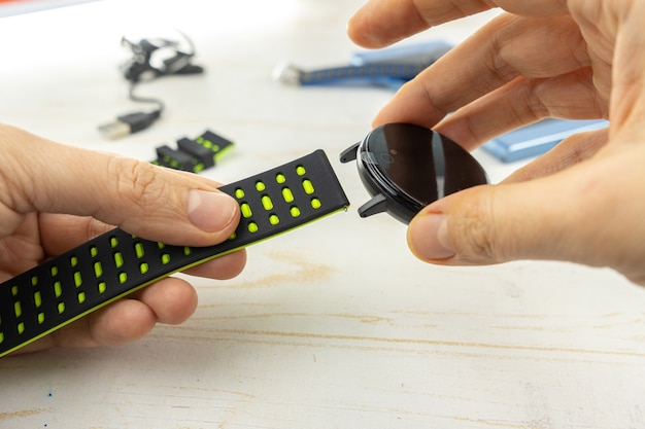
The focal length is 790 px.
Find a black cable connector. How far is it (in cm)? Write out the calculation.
Position in the image: (129, 123)
Edges: (101, 133), (160, 114)
Apparent span = √((160 - 101)² + (133 - 114)²) = 62 px
Actual span ≈ 3.3 cm
Distance = focal length × actual span / apparent span = 790 × 3.3 / 62 = 42.0 cm
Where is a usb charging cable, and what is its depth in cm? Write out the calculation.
Position in the image: (148, 70)
Edges: (114, 138), (179, 33)
Apparent span = √((179 - 114)² + (138 - 33)²) = 123 px
Actual span ≈ 7.6 cm
Distance = focal length × actual span / apparent span = 790 × 7.6 / 123 = 48.8 cm
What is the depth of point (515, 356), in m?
0.297
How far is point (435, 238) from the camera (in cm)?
27.1
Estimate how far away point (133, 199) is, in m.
0.277
